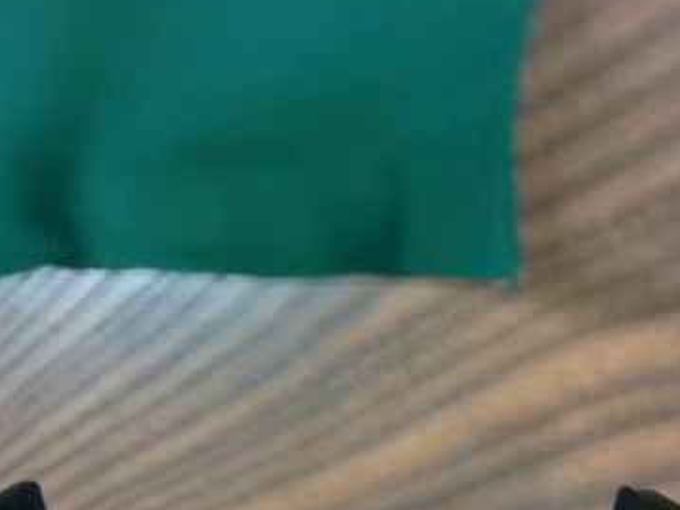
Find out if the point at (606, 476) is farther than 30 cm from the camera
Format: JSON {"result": false}
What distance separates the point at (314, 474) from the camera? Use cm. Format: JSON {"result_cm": 16.8}
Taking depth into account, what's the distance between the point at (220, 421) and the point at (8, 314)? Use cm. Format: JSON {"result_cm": 7.0}
